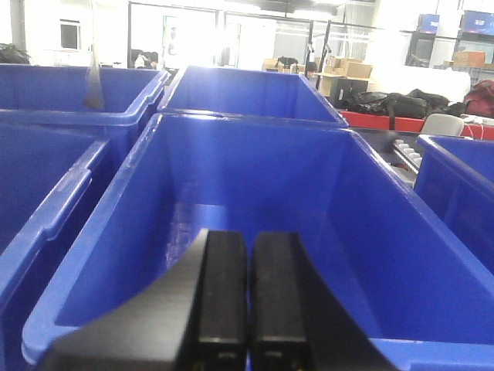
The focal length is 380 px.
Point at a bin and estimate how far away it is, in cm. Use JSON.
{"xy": [218, 92], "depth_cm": 106.8}
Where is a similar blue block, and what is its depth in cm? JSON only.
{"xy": [35, 191], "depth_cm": 53.9}
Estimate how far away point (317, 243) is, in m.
0.63
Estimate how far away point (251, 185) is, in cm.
69.1
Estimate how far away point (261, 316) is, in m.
0.08
